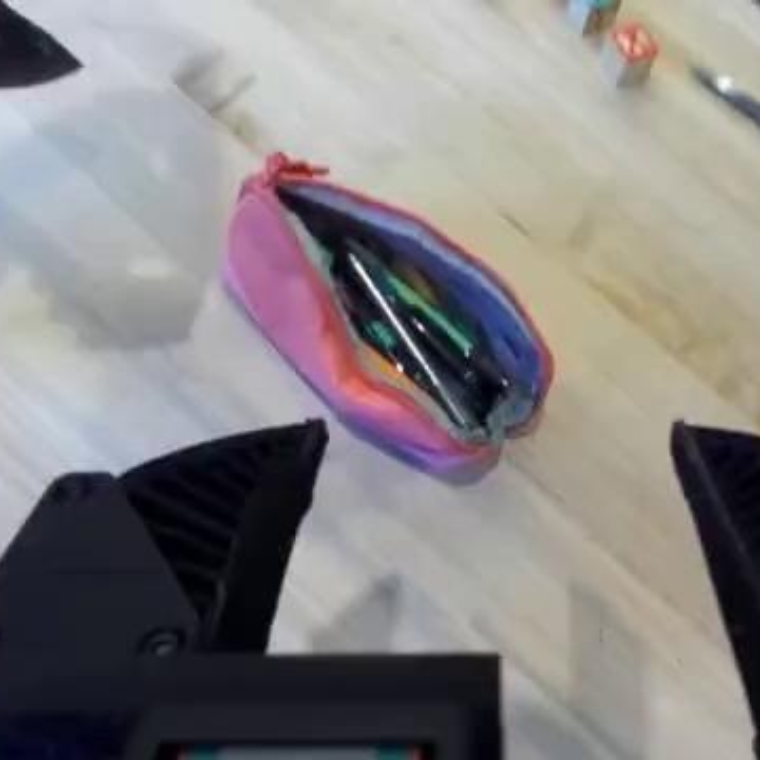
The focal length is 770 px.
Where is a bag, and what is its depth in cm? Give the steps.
Pixel: (393, 319)
Edges: (235, 213), (525, 425)
Span in the image = √((525 - 235)² + (425 - 213)²) = 359 px
Real span ≈ 21.5 cm
Depth = focal length × real span / span in the image = 770 × 21.5 / 359 = 46.1 cm
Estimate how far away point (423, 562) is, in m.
0.468
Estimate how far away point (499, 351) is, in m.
0.469
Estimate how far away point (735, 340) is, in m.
0.549
